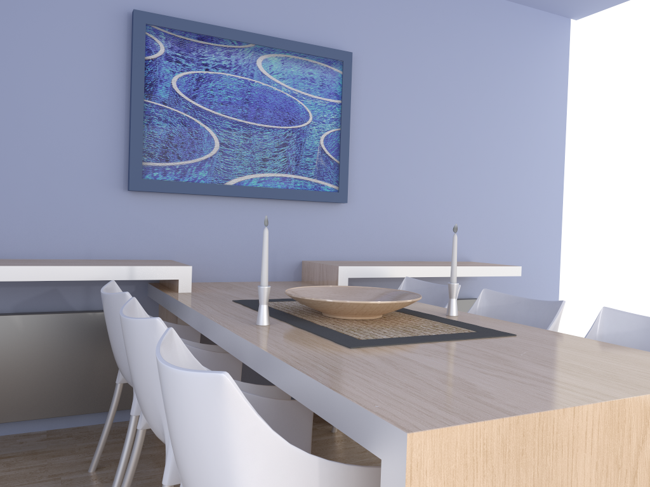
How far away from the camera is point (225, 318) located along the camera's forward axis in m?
1.88

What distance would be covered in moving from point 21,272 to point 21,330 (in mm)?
482

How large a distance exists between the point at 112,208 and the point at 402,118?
1.86 m

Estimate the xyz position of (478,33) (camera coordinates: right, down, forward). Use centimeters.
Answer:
(106, -145, 388)

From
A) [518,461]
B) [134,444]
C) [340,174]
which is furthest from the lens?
[340,174]

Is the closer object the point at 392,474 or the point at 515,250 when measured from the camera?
the point at 392,474

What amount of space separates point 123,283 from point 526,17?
10.9 ft

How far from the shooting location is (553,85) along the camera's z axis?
4.22m

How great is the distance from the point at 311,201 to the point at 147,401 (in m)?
2.00

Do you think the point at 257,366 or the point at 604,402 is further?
the point at 257,366

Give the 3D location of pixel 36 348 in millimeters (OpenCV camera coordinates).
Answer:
(-1359, 495, 2651)

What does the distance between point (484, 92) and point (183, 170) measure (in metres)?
2.20

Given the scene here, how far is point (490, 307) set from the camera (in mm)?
2446

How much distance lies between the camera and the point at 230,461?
927 millimetres

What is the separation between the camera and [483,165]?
12.9 ft

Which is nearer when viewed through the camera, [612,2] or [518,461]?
[518,461]

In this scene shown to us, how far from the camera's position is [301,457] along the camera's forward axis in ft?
3.14

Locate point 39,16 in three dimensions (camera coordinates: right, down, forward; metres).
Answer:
(-1.36, -1.08, 2.68)

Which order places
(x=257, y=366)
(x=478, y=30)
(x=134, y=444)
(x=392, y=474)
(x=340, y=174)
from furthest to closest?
(x=478, y=30), (x=340, y=174), (x=134, y=444), (x=257, y=366), (x=392, y=474)

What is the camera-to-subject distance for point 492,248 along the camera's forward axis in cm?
401

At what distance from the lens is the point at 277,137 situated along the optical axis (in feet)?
10.4

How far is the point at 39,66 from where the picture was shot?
269 cm

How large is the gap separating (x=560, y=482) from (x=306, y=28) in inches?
114
